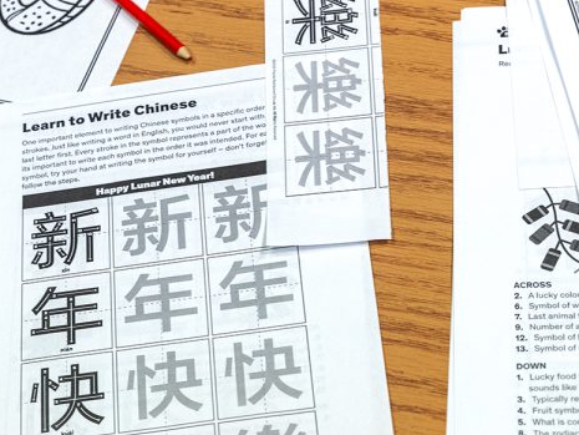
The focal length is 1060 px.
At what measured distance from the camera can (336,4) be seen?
645 mm

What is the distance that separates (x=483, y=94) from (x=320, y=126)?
0.09 metres

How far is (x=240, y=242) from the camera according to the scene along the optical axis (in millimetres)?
577

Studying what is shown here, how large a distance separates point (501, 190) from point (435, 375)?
0.35 feet

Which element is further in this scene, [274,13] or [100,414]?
[274,13]

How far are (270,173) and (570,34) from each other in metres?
0.19

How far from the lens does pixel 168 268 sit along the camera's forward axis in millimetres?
573

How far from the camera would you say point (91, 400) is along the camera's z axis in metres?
0.55

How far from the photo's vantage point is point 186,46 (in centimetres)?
63

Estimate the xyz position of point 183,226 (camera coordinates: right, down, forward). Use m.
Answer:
(-0.06, 0.00, 0.58)

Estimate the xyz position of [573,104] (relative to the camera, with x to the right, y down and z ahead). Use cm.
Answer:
(15, -6, 60)

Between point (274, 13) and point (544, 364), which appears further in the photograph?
point (274, 13)

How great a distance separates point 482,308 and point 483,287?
0.4 inches

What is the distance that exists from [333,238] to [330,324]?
47 millimetres

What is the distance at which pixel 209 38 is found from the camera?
64 cm

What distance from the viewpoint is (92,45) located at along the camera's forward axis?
25.1 inches

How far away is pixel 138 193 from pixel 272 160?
77 mm

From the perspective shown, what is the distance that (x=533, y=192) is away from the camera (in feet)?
1.91

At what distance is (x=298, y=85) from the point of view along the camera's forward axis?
618 millimetres

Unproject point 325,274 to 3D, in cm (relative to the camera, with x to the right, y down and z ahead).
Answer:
(2, 3, 57)
